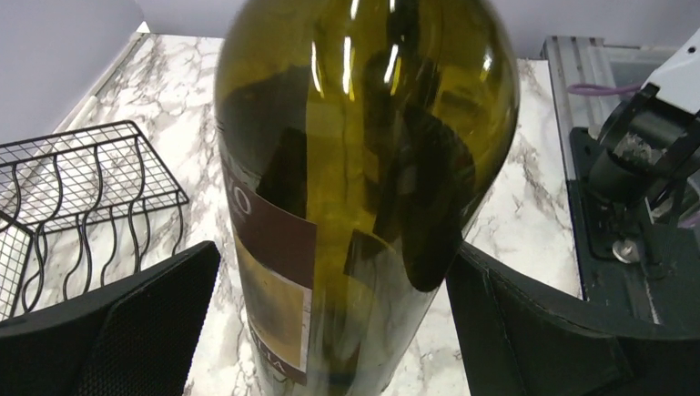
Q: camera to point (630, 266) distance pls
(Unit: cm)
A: 42.3 cm
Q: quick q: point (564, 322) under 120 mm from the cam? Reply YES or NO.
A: YES
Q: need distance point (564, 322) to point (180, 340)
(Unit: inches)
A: 4.0 in
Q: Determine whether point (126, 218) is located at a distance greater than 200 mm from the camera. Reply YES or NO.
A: YES
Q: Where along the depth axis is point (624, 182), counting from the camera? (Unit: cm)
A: 43.4 cm
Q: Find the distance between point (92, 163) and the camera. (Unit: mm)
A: 553 mm
